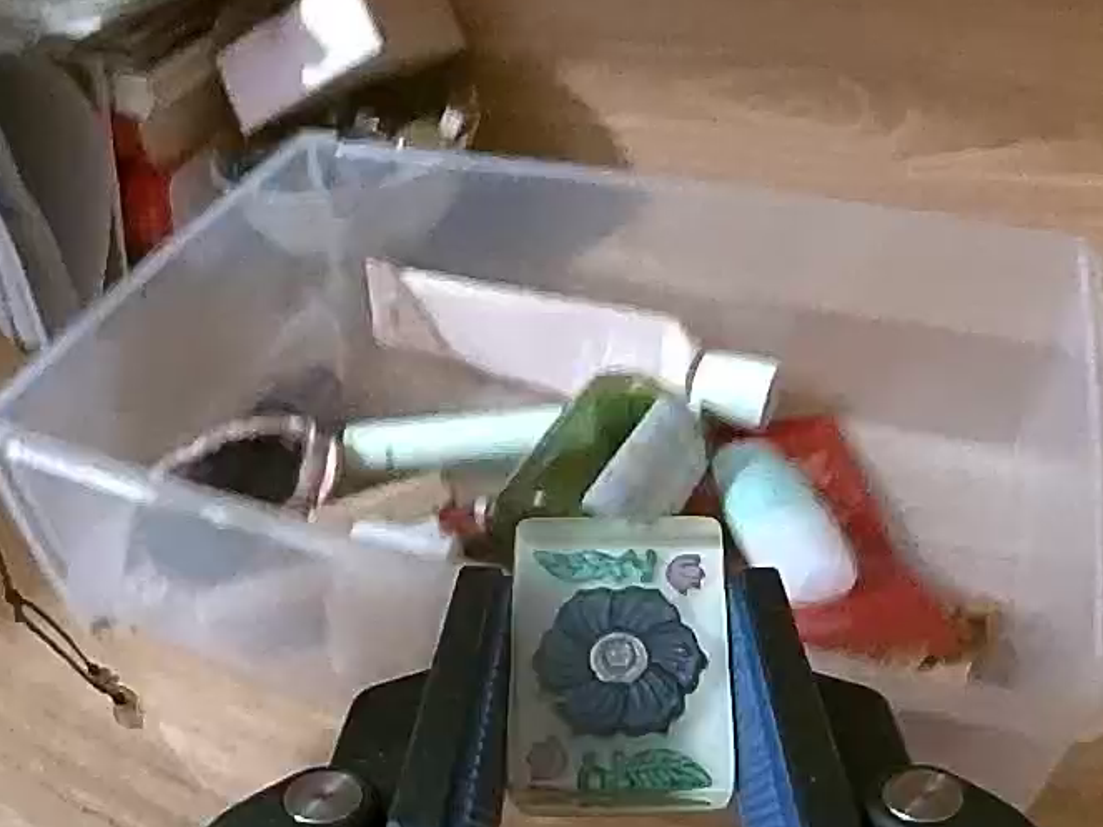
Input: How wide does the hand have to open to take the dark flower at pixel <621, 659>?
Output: About 19 mm
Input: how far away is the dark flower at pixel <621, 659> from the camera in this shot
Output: About 111 mm
